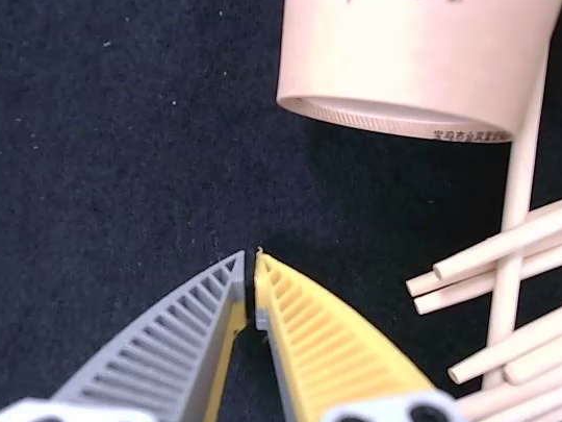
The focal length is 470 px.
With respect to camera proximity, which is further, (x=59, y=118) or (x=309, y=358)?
(x=59, y=118)

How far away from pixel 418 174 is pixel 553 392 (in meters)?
0.075

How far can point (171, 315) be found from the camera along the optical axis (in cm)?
11.2

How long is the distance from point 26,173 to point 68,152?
17mm

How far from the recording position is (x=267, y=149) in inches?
6.34

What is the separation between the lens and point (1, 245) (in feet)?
0.549

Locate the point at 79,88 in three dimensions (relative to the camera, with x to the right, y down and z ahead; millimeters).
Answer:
(-72, -44, 169)

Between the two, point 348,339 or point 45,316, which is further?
point 45,316

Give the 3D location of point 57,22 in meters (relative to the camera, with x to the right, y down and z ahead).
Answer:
(-0.081, -0.068, 0.169)

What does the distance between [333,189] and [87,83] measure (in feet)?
0.314

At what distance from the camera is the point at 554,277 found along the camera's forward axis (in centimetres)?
15.0

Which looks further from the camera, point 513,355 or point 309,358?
point 513,355

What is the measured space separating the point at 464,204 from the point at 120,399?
0.118 metres

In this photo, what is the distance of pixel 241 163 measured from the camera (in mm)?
162

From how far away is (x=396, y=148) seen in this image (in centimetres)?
15.8

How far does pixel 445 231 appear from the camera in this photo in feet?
0.509

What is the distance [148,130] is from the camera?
16.3cm

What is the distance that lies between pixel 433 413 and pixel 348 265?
0.078m

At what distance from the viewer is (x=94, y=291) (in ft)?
0.539

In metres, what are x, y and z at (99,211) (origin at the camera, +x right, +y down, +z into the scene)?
(-0.064, 0.000, 0.165)
